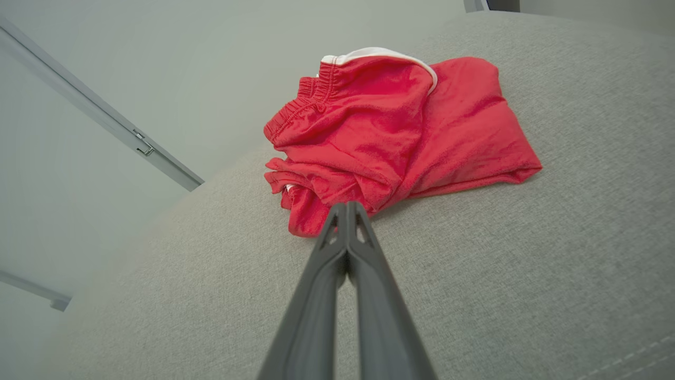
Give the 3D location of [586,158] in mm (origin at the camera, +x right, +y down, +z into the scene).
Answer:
(151, -18, 153)

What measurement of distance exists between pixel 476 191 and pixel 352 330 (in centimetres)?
12.6

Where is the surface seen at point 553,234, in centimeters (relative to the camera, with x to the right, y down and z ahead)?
(12.1, 2.6, 14.3)

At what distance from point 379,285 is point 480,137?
5.69 inches

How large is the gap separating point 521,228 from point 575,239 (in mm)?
25

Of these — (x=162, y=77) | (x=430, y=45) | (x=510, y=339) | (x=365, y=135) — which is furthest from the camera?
(x=162, y=77)

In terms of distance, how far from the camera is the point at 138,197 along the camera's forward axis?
0.844 meters

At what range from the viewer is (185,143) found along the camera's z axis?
774mm

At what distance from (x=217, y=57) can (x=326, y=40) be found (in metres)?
0.280

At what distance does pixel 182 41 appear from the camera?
0.615m

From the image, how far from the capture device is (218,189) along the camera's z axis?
409 millimetres

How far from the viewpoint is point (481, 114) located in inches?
7.34

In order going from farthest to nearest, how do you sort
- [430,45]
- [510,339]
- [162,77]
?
[162,77] → [430,45] → [510,339]

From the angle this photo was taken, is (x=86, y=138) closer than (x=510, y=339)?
No

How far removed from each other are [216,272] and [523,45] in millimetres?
382

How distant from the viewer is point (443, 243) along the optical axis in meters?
0.171

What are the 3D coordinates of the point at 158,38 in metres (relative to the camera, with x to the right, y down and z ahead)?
(-0.427, -0.358, 0.605)

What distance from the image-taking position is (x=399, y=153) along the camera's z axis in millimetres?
191

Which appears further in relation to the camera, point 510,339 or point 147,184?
point 147,184

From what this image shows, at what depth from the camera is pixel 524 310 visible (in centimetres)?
13.5

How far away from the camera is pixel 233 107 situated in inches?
28.75

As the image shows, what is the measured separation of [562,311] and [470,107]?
0.459 ft

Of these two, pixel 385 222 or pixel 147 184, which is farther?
pixel 147 184
